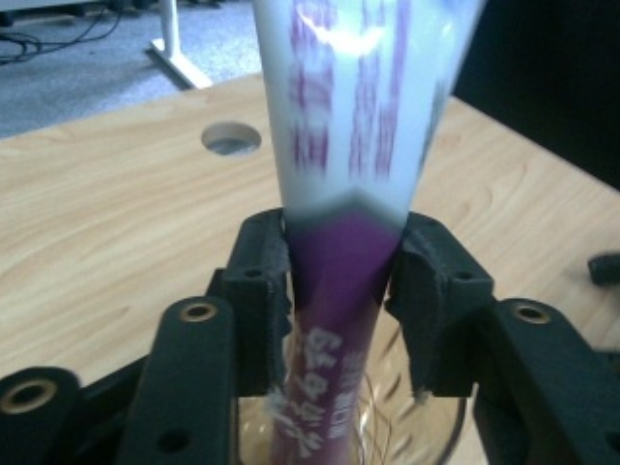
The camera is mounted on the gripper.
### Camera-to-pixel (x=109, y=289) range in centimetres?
About 23.6cm.

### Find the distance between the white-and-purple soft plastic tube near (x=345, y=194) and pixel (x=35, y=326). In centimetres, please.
About 20.8cm.

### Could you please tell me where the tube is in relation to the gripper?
The tube is held between the two black jaws of the gripper.

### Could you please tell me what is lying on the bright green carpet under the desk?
The carpet is blue-grey, not green; some dark cables lie on it.

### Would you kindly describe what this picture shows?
A black gripper holds a white and purple tube above a clear, round glass-like container on a light wooden table, with a blue-grey carpeted floor in the background.

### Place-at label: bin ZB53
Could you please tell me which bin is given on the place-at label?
Bin ZB53

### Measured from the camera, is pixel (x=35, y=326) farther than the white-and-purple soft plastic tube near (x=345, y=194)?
Yes.

